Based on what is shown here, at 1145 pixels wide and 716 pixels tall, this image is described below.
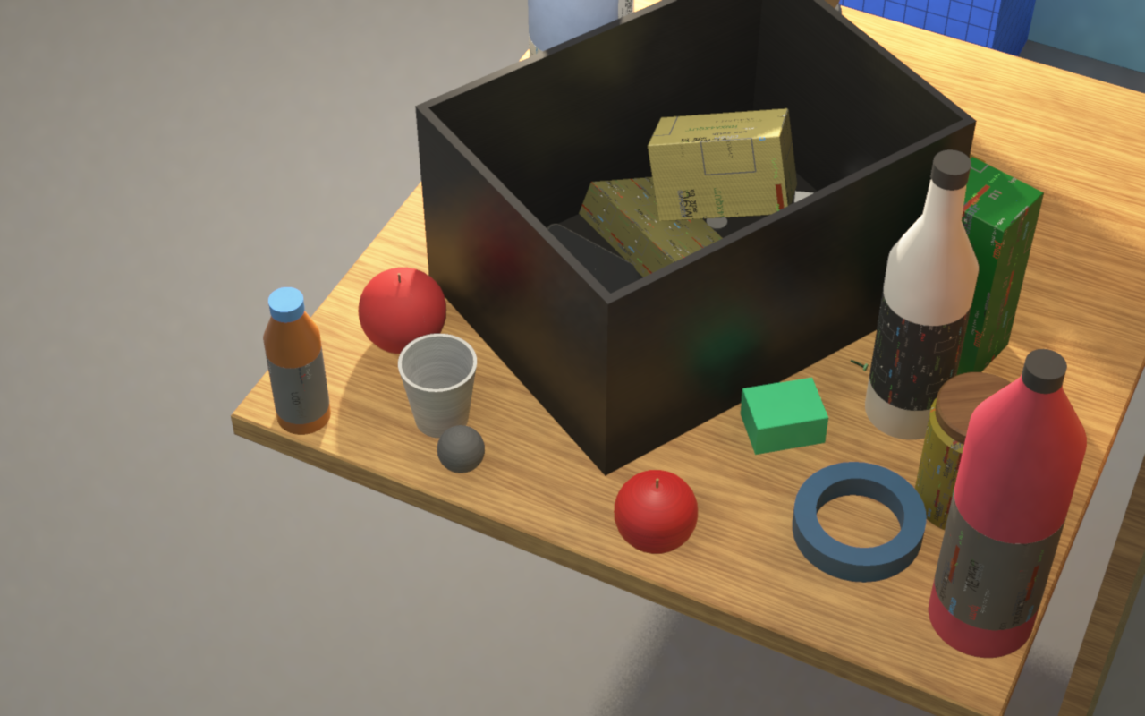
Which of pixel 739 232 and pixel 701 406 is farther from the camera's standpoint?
pixel 701 406

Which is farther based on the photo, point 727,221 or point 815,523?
point 727,221

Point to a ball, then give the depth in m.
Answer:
[461, 449], 1.713 m

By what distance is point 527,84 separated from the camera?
1.803 m

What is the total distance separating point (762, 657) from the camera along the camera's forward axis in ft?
7.967

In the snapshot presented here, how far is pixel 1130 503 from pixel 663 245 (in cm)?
62.8

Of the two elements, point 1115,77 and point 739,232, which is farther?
point 1115,77

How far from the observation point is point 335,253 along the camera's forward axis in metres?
2.917

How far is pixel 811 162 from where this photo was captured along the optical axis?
1976mm

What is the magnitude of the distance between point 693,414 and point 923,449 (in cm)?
21.4

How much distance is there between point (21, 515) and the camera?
8.471 feet

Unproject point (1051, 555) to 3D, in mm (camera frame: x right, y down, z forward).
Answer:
(376, 155, 1530)

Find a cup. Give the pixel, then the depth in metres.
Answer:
(438, 381), 1.787 metres

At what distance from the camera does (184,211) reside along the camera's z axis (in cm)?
298.0

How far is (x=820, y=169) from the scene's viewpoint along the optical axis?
1.967 meters

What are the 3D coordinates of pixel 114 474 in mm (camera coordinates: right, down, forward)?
(-618, 157, 2629)

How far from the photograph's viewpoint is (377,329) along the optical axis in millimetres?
1797

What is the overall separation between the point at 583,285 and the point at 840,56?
0.416 m

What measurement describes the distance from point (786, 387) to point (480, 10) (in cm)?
170.8
